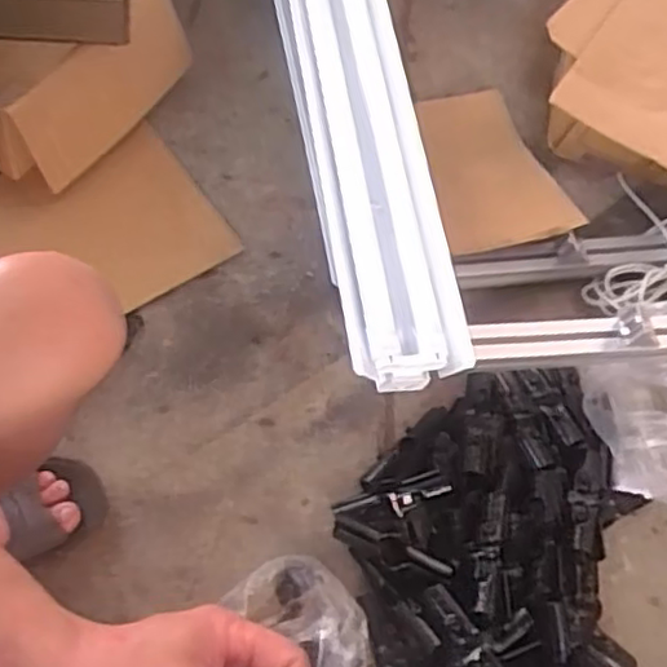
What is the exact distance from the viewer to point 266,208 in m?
1.09

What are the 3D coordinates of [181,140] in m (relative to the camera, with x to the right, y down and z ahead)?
(-0.220, -0.280, 1.121)

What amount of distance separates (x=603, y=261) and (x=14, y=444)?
0.84m

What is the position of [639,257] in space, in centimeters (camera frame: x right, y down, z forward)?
(41.0, -10.4, 110.9)

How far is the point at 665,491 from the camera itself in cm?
93.1

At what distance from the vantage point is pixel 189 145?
3.675ft

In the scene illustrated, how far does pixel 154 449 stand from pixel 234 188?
38.9cm

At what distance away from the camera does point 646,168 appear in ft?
3.95

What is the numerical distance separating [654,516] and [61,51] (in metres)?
0.95

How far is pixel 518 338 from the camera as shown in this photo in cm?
89.4

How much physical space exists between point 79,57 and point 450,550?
755 millimetres

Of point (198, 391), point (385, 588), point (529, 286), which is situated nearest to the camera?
point (385, 588)

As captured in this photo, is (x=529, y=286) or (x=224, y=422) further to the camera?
(x=529, y=286)

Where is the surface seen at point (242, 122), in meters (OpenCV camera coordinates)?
(-0.134, -0.312, 1.147)

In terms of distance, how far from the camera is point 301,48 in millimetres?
1184

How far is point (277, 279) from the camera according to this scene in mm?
1041

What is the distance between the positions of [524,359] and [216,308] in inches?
15.02

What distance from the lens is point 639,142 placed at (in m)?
1.11

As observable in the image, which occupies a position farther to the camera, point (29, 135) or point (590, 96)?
point (590, 96)

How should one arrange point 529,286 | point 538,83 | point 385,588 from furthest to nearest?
point 538,83
point 529,286
point 385,588

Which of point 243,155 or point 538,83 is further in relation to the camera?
point 538,83

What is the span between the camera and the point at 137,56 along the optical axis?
3.534ft

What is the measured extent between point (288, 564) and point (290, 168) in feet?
1.79
